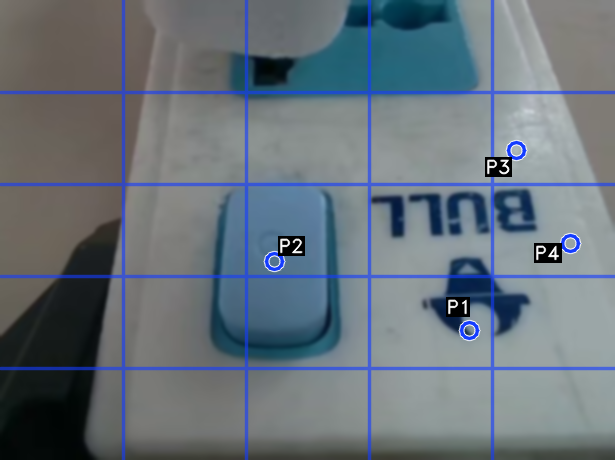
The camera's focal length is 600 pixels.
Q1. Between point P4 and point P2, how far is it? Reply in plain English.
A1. Roughly 3.3 cm.

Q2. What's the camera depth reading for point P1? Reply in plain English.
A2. That's 6.3 cm.

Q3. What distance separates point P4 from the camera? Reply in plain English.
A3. Somewhere near 6.7 cm.

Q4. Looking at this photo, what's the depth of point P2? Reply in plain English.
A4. Roughly 6.3 cm.

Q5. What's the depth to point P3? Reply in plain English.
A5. Somewhere near 7.3 cm.

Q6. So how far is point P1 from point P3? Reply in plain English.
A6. Straight line: 2.4 cm.

